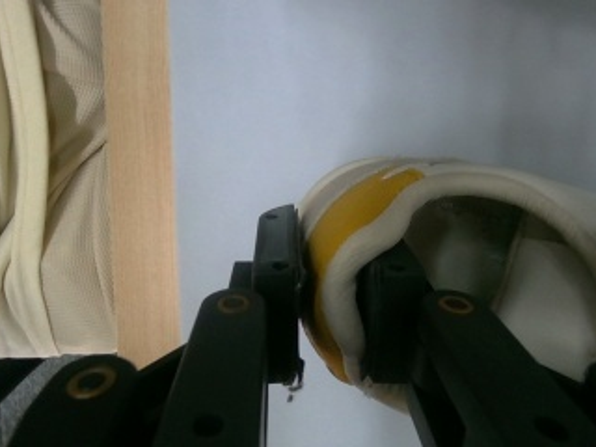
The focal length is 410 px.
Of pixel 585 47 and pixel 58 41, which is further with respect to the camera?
pixel 58 41

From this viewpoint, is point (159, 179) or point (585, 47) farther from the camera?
point (159, 179)

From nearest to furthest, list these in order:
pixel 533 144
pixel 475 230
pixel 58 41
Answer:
pixel 475 230 → pixel 533 144 → pixel 58 41

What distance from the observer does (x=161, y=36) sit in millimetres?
187

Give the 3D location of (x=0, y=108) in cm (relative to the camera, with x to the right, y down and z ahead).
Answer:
(-17.8, -6.9, 23.3)

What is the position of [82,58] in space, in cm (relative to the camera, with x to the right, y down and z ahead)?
(-12.8, -9.8, 23.3)

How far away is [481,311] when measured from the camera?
0.070 metres

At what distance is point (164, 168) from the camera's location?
0.198 metres

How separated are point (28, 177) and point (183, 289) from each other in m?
0.143

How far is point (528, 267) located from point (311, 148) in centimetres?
8.9

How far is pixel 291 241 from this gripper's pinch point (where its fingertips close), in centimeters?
2.3

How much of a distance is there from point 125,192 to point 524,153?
7.13 inches

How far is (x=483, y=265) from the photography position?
133 mm

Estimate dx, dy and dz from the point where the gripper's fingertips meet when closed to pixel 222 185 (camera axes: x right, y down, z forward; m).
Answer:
(-0.036, -0.023, 0.060)

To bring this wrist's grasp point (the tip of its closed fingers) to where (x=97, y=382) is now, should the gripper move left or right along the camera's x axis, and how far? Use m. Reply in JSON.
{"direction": "left", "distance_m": 0.033}

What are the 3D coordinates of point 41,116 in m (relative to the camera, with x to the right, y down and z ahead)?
(-0.154, -0.064, 0.235)

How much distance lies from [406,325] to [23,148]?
10.14 inches

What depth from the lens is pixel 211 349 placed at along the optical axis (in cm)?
6.1

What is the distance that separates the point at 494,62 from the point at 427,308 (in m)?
0.122

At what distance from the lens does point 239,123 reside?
16.8cm

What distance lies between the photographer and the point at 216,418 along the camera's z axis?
50 millimetres

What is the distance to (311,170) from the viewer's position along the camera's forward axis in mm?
167

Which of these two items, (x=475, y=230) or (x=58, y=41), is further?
(x=58, y=41)

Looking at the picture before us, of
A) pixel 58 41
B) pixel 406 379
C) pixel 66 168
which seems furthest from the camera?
pixel 66 168

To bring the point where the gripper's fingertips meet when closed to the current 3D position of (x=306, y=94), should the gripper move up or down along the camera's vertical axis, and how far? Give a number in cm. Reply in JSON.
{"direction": "up", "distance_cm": 5.9}

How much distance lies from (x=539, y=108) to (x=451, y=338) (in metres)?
0.126

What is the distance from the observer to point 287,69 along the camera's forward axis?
163mm
